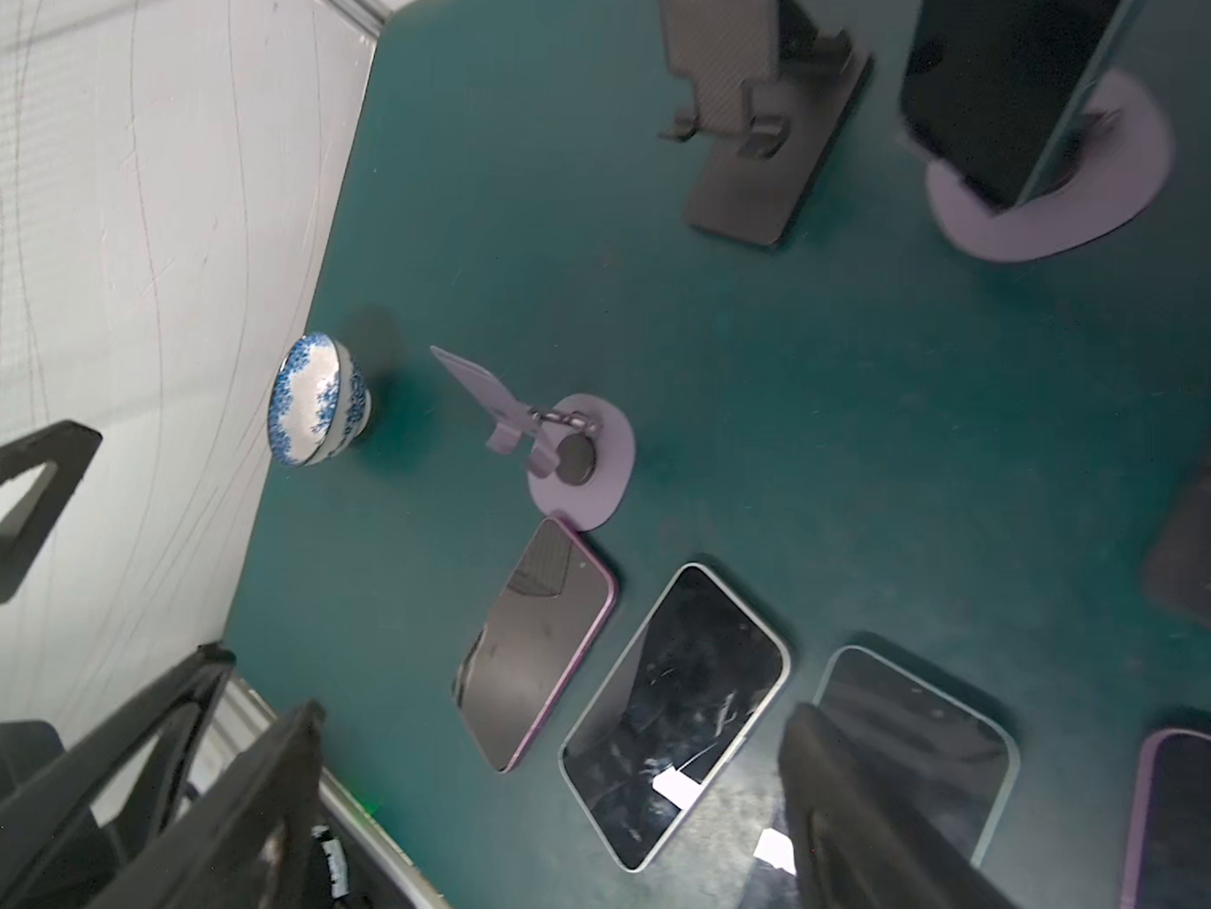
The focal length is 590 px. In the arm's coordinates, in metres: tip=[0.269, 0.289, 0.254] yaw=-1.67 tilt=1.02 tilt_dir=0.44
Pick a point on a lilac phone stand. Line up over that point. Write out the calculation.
Lilac phone stand: pixel (581, 435)
Spot straight below the gripper: (880, 665)
Offset right in the picture ≈ -0.157 m
Offset up in the picture ≈ 0.129 m
Picture right, in the arm's axes = (cos(yaw), sin(yaw)) = (cos(-1.67), sin(-1.67)) = (-0.099, -0.995)
Picture up, in the arm's axes = (-sin(yaw), cos(yaw)) = (0.995, -0.099)
Move = offset right × picture right + offset up × picture up = -0.157 × (-0.099, -0.995) + 0.129 × (0.995, -0.099) = (0.144, 0.143) m
Goal = tip + move = (0.269, 0.289) + (0.144, 0.143) = (0.413, 0.432) m
Distance to move = √(0.144² + 0.143²) = 0.203 m
Lined up before the move (within 0.02 m)? 0.203 ≥ 0.02, so no
